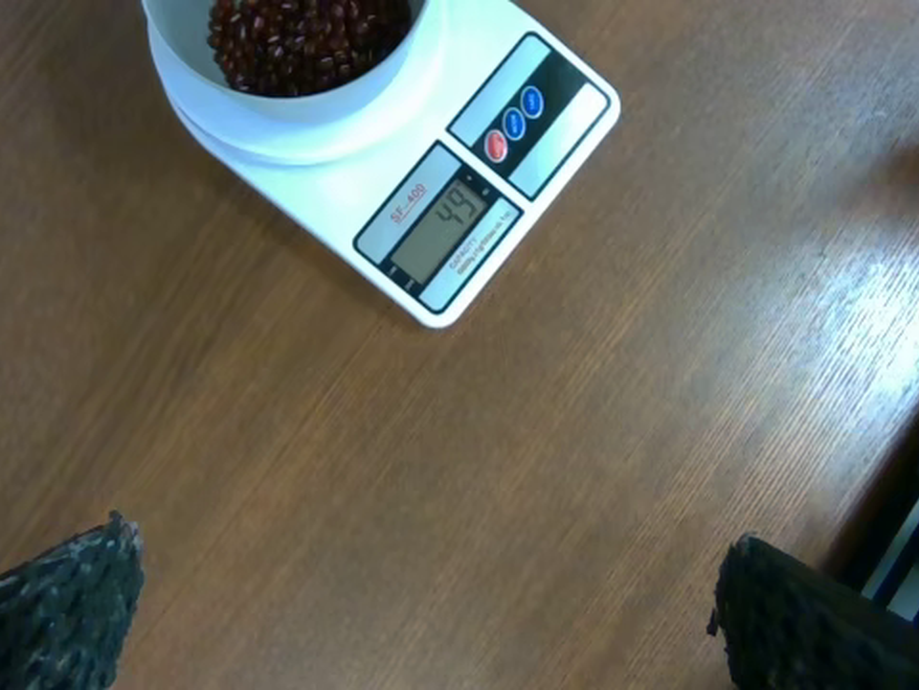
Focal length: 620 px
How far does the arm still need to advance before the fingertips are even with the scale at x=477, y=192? roughly 9.3 in
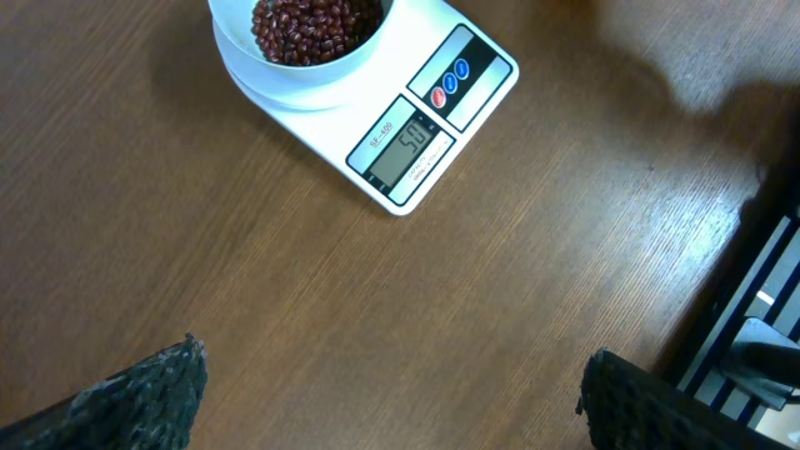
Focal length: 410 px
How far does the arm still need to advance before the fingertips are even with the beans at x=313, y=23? roughly 9.5 in
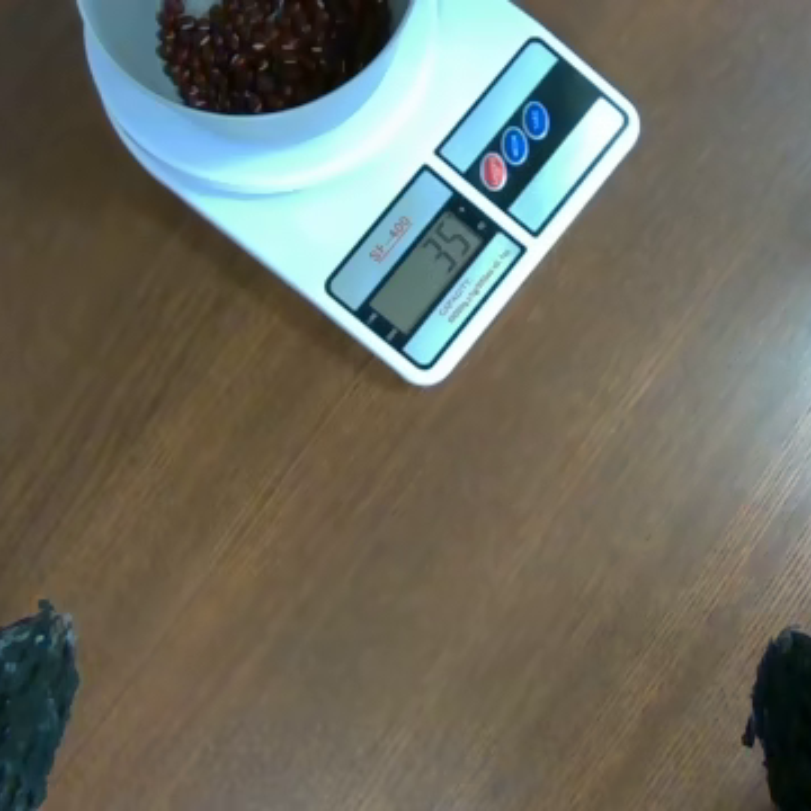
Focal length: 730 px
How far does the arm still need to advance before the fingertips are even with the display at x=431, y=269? roughly 8.9 in
